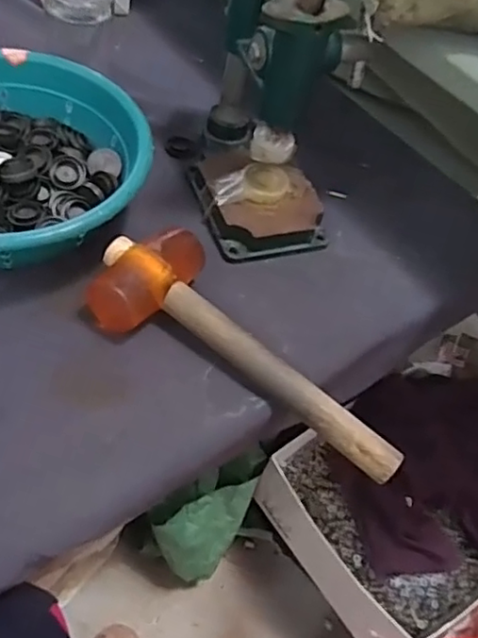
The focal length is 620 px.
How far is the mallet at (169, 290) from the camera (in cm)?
52.2
